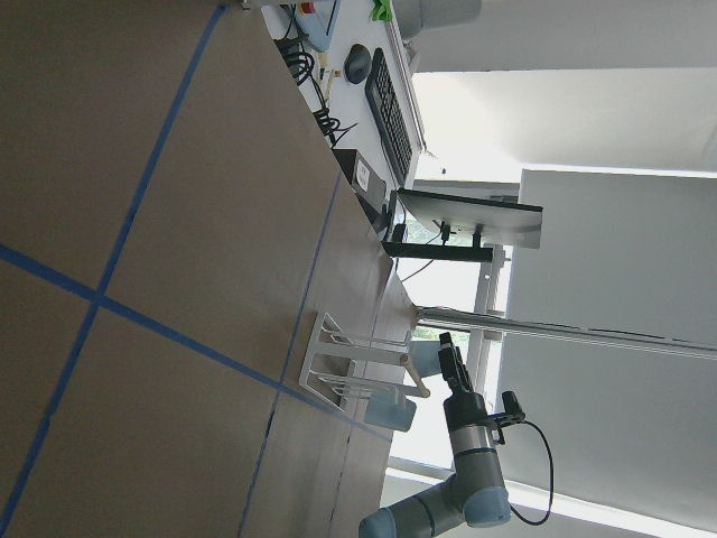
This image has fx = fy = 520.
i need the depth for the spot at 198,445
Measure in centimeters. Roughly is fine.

About 61 cm

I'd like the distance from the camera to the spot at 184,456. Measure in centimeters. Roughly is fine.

About 59 cm

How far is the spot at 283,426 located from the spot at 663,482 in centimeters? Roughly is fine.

About 220 cm

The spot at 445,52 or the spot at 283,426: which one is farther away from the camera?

The spot at 445,52

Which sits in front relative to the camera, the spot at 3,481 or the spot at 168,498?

The spot at 3,481

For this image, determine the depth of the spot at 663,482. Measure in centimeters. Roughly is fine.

About 230 cm

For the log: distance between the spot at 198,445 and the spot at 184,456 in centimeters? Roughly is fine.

About 3 cm

